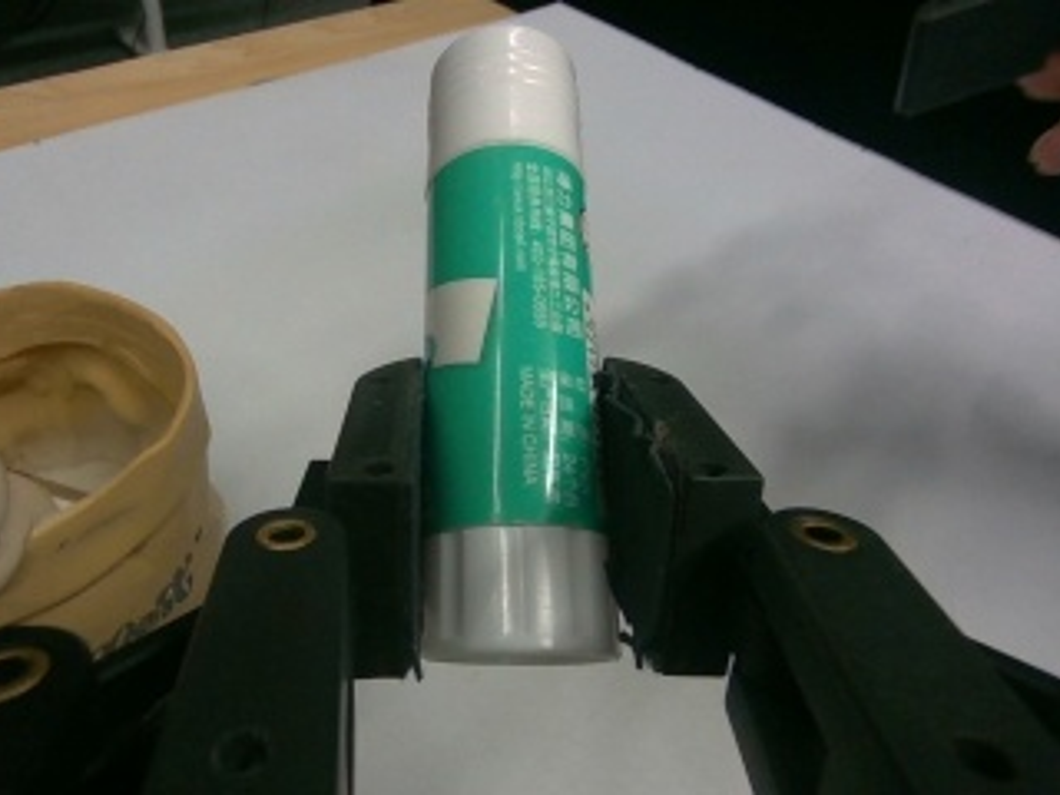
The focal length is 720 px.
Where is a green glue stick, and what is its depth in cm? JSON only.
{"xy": [518, 604], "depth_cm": 7.6}
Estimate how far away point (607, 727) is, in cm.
19.2
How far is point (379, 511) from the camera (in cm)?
7.2
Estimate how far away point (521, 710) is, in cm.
19.1
